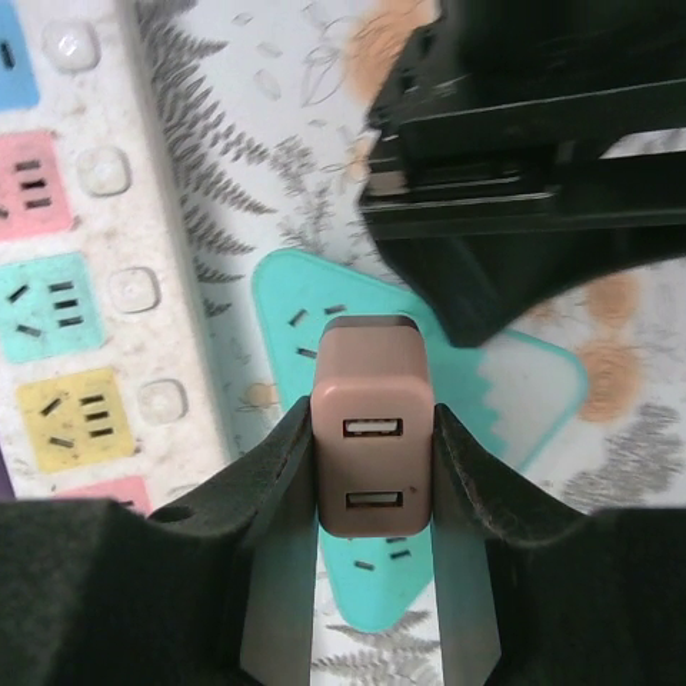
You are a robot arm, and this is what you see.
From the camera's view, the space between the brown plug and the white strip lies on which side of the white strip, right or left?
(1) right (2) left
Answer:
(1) right
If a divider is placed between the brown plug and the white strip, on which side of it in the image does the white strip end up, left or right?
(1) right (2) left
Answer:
(2) left
